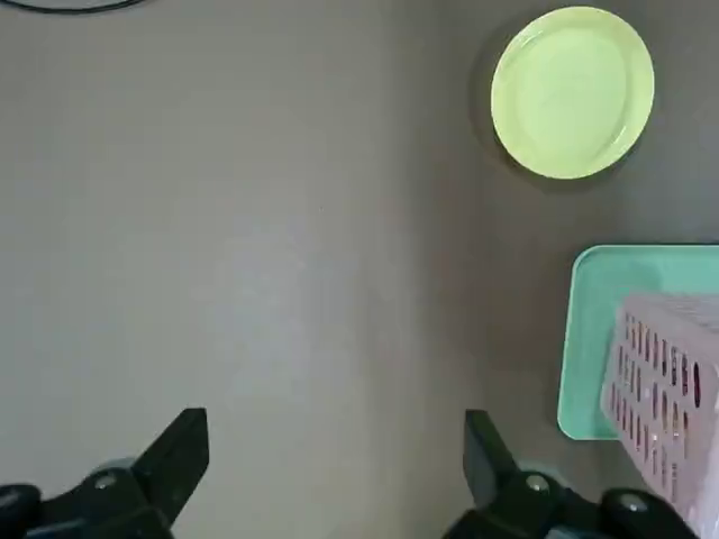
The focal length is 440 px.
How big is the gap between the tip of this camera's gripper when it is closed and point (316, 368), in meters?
0.43

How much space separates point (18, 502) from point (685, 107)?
0.67 metres

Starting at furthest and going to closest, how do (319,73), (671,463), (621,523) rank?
(319,73)
(671,463)
(621,523)

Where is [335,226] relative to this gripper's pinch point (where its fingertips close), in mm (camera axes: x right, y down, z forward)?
(-24, -112, 387)

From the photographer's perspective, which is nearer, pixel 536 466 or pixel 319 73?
pixel 319 73

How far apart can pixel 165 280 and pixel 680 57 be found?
675 mm

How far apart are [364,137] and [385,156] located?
34 millimetres

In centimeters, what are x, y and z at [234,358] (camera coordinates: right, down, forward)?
(-16.9, 11.1, 57.9)

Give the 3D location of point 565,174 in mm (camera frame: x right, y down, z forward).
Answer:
(243, -120, 515)

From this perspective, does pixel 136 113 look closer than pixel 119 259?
Yes

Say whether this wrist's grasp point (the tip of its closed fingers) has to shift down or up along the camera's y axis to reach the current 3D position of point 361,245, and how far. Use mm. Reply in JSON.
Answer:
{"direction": "up", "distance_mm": 89}

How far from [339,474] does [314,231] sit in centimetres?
34.3

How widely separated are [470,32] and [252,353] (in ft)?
1.56

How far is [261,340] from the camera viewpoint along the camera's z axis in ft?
1.88

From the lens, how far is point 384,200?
53.7 cm

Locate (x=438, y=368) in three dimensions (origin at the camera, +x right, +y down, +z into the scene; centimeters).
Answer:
(10.3, 12.4, 57.9)

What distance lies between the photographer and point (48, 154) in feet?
1.74

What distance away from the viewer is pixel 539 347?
57.2cm

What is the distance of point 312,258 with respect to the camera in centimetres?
55.2

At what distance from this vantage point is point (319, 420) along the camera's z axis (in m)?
0.60

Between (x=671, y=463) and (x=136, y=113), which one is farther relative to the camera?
(x=136, y=113)

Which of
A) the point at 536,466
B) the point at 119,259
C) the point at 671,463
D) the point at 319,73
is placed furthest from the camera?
the point at 536,466

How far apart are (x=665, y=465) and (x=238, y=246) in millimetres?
501

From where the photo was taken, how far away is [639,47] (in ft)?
1.59

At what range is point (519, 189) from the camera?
53.2 centimetres

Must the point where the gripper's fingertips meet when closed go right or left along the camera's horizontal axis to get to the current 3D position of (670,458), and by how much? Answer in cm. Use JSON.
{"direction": "right", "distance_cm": 27.9}

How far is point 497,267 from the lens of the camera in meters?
0.55
